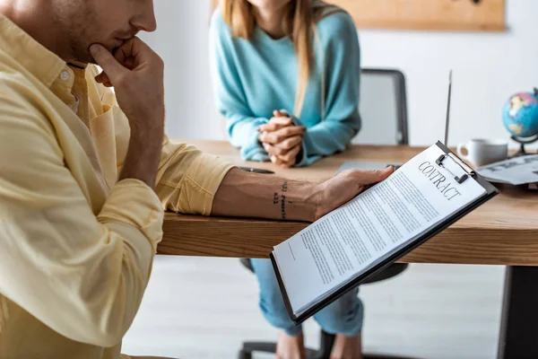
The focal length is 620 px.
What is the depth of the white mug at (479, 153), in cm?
133.7
